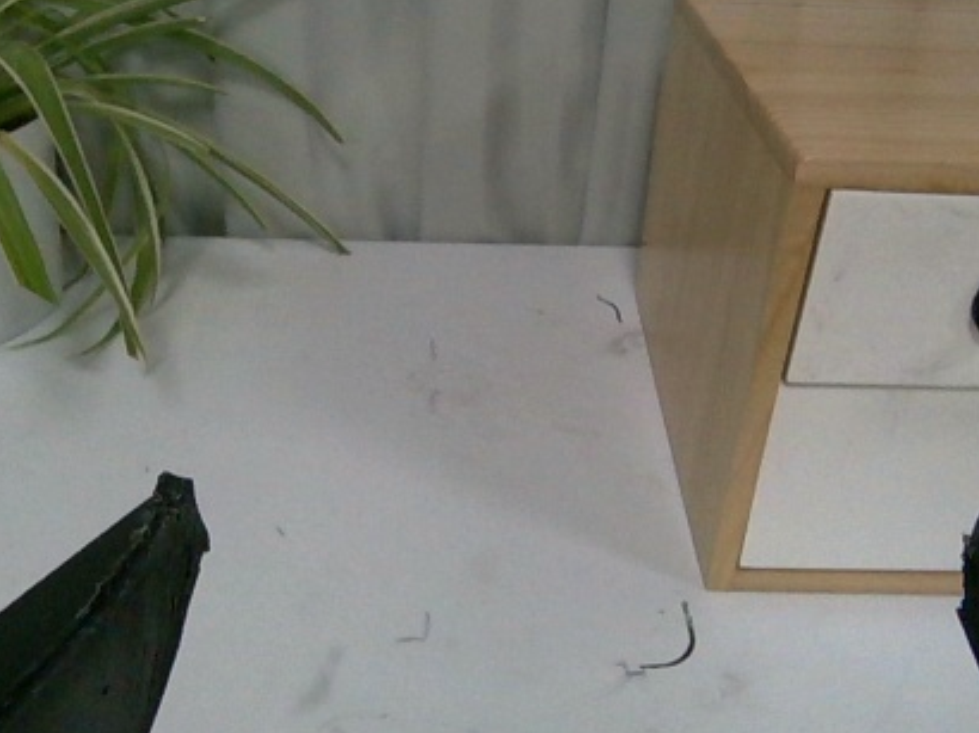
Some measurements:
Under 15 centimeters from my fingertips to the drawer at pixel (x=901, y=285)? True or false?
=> False.
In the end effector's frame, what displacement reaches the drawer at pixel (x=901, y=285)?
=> Right: 14.0 centimeters, then down: 9.5 centimeters, then forward: 21.6 centimeters.
